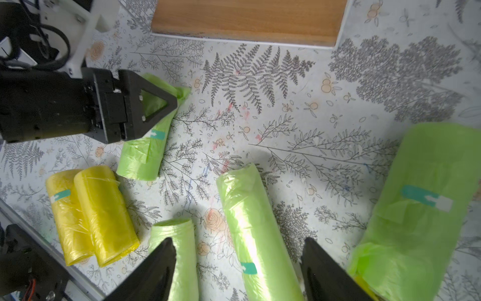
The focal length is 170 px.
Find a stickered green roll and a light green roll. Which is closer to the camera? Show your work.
Stickered green roll: pixel (177, 228), depth ≈ 20.2 cm
Light green roll: pixel (271, 283), depth ≈ 16.1 cm
Compare the depths: 16.1 < 20.2
Closer: light green roll
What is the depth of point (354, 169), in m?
0.189
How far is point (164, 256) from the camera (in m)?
0.082
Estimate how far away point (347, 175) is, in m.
0.190
